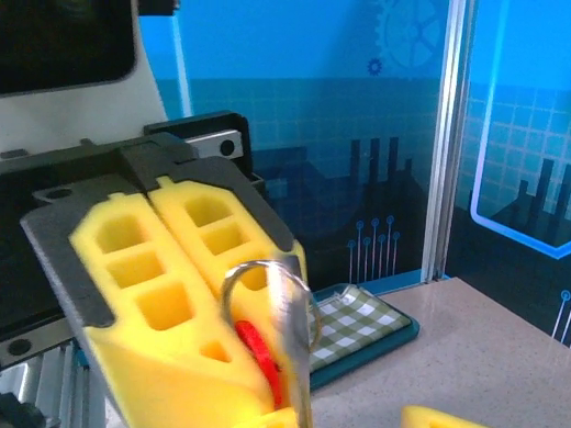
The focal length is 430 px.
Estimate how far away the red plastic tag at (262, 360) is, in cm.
9.1
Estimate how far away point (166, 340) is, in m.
0.085
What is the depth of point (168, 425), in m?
0.094
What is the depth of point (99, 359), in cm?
8.5
